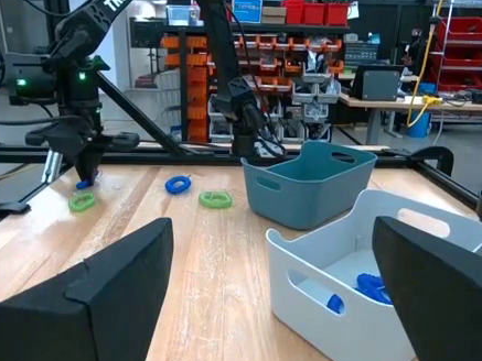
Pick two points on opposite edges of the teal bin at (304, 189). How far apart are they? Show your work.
Physical span ≈ 19.5 cm
Edge pixels: (248, 201), (372, 167)
Apparent span = √((372 - 248)² + (201 - 167)²) = 129 px
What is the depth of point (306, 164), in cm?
63.9
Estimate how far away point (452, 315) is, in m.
0.072
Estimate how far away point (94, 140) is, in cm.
60.5
